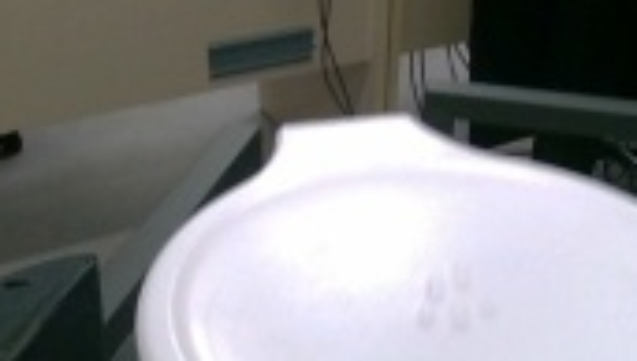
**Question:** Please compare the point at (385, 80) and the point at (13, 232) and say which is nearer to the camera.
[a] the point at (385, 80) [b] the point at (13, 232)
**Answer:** a

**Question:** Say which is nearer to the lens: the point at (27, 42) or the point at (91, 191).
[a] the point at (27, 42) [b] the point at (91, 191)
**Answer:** a

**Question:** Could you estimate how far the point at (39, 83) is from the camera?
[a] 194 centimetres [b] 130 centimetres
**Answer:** b

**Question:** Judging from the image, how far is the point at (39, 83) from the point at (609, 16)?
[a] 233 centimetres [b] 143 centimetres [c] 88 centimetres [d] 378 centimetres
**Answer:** c

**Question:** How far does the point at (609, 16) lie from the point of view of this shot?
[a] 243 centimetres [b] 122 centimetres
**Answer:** b

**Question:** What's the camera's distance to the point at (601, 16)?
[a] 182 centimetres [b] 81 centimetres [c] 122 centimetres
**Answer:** c

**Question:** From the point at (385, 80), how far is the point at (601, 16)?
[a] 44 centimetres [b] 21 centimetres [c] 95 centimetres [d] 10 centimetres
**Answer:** a

